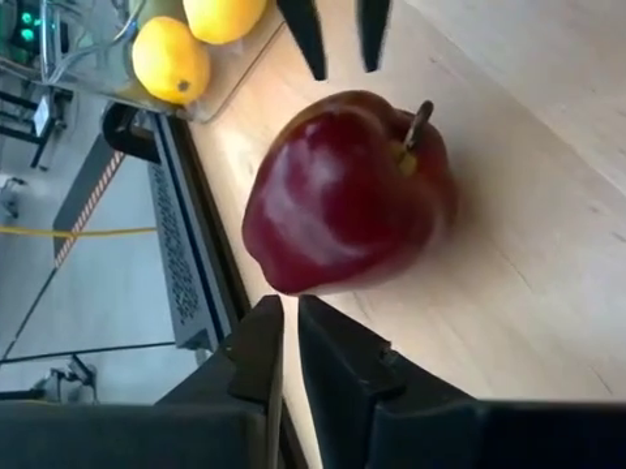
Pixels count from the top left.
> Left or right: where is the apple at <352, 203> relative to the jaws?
right
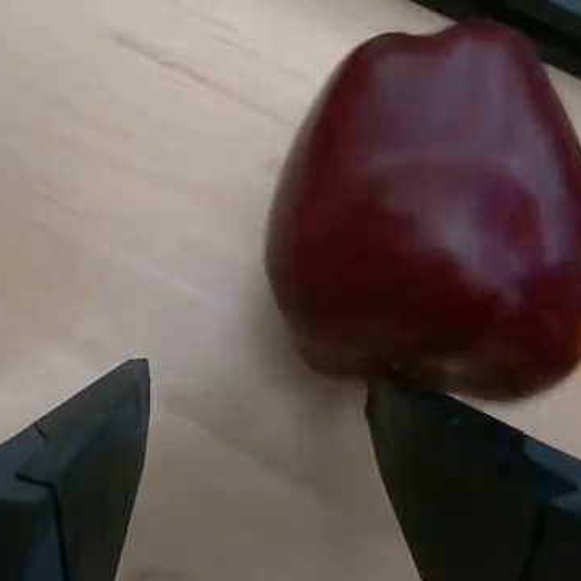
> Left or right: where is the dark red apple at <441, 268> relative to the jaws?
right
